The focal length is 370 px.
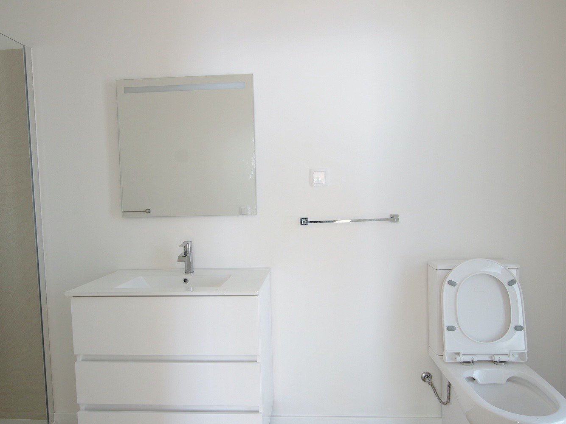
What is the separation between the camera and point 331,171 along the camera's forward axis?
1940mm

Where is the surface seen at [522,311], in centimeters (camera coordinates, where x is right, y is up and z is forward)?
(112, -46, 171)

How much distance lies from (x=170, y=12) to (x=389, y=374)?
226 centimetres

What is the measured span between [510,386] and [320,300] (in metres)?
0.93

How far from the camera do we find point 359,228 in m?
1.95

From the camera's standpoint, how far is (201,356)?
1.60 meters

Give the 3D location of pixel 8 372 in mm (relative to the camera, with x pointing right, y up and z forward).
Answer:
(-1410, -822, 1884)

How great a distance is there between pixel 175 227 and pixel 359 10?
149 cm

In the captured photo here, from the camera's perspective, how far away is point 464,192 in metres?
1.90

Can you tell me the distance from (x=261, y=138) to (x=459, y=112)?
1033 mm

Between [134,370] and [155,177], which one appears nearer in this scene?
[134,370]

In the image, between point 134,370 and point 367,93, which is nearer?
point 134,370

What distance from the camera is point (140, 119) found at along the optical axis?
196cm

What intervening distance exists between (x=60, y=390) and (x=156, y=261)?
0.95 m

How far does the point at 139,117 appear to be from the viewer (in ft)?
6.42

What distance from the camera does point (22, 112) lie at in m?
1.95

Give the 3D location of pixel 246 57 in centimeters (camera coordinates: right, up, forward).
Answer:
(-19, 81, 192)

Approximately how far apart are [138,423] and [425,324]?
1476 millimetres

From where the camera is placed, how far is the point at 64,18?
77.6 inches

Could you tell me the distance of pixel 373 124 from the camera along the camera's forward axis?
6.28 ft
